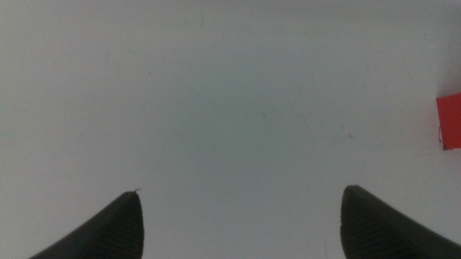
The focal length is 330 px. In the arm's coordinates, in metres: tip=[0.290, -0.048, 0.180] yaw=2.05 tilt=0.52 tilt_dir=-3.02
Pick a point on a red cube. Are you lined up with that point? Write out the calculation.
Red cube: pixel (449, 103)
Where the gripper would land: (200, 184)
Error right in the picture ≈ 0.243 m
Error up in the picture ≈ 0.068 m
Picture right, in the arm's axes = (cos(yaw), sin(yaw)) = (cos(2.05), sin(2.05)) = (-0.461, 0.887)
Picture up, in the arm's axes = (-sin(yaw), cos(yaw)) = (-0.887, -0.461)
Move = error right × picture right + error up × picture up = 0.243 × (-0.461, 0.887) + 0.068 × (-0.887, -0.461) = (-0.172, 0.184) m
Target = tip + move = (0.290, -0.048) + (-0.172, 0.184) = (0.118, 0.136) m
Length of the move = √((-0.172)² + 0.184²) = 0.252 m
Lined up (within 0.02 m)? 0.252 ≥ 0.02, so no
